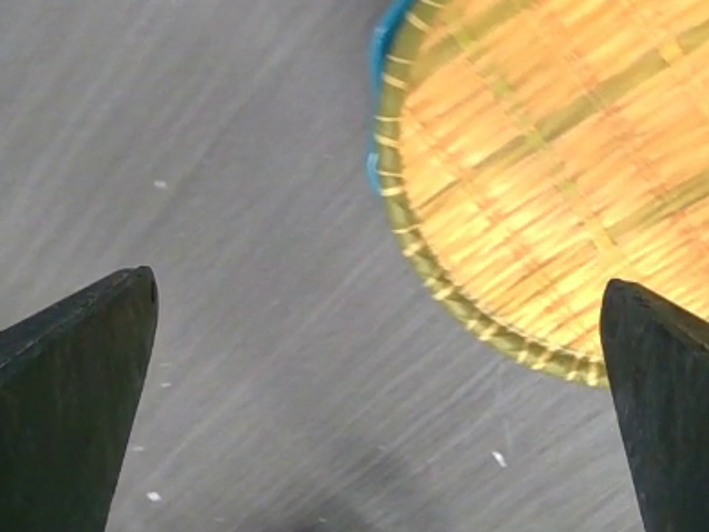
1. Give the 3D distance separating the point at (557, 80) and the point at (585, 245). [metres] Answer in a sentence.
My estimate is 0.061 m.
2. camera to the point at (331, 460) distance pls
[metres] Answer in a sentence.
The point at (331, 460) sits about 0.382 m away.
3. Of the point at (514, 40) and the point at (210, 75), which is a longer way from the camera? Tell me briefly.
Farther: the point at (210, 75)
